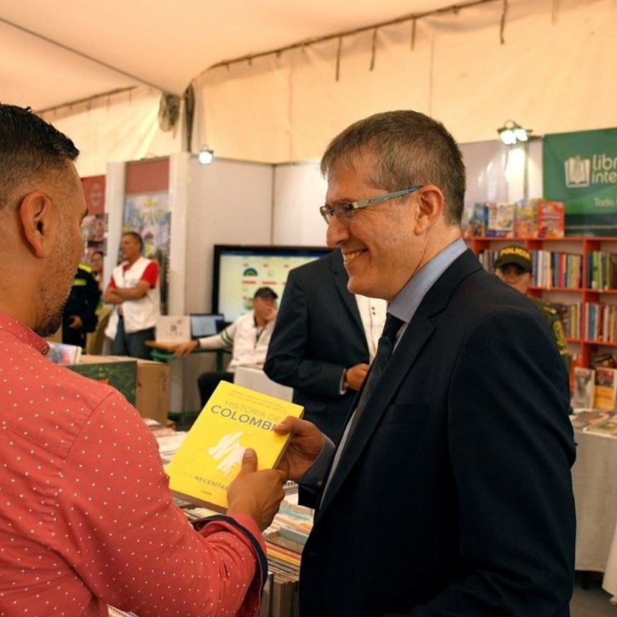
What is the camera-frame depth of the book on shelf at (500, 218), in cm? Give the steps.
Edge pixels: (500, 203), (500, 237)
Real span across the view ~ 30.7 cm
Span in pixels = 237 - 203 = 34 px
Focal length ~ 810 px
Distance from the camera = focal length * real span / span in pixels = 810 * 30.7 / 34 = 731.4 cm
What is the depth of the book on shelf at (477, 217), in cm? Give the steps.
Edge pixels: (479, 203), (476, 236)
Real span across the view ~ 30.6 cm
Span in pixels = sqrt((479 - 476)**2 + (236 - 203)**2) = 33 px
Distance from the camera = focal length * real span / span in pixels = 810 * 30.6 / 33 = 751.1 cm
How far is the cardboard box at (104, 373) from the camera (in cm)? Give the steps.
Edge pixels: (68, 367), (136, 406)
Real span across the view ~ 40.2 cm
Span in pixels = sqrt((136 - 68)**2 + (406 - 367)**2) = 78 px
Distance from the camera = focal length * real span / span in pixels = 810 * 40.2 / 78 = 417.5 cm
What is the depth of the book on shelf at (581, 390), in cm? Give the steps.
Edge pixels: (583, 368), (583, 408)
Real span across the view ~ 26.8 cm
Span in pixels = 408 - 368 = 40 px
Distance from the camera = focal length * real span / span in pixels = 810 * 26.8 / 40 = 542.7 cm
